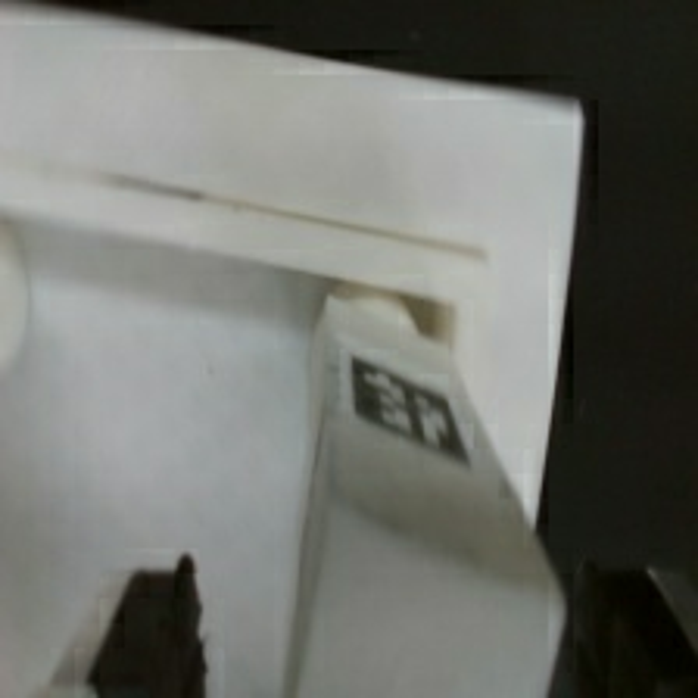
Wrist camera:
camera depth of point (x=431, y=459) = 79 mm
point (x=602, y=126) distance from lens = 146 mm
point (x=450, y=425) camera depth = 90 mm
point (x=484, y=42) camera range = 141 mm
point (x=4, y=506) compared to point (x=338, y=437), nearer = point (x=338, y=437)
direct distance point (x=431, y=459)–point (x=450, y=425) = 12 mm
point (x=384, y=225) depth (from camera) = 120 mm
